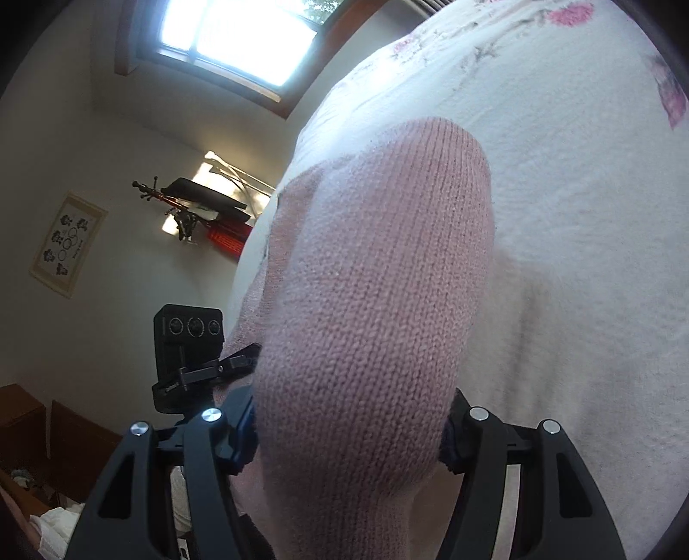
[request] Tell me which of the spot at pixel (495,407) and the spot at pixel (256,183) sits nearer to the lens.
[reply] The spot at pixel (495,407).
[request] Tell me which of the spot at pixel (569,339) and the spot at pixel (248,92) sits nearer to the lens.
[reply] The spot at pixel (569,339).
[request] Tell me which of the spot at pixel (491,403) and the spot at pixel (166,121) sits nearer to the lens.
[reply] The spot at pixel (491,403).
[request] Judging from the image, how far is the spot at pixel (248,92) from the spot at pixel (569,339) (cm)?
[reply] 242 centimetres.
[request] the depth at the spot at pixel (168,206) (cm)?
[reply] 203 centimetres.
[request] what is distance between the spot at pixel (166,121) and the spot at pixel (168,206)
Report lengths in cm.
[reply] 95 centimetres.
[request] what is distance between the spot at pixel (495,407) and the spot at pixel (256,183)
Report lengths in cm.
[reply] 292 centimetres.
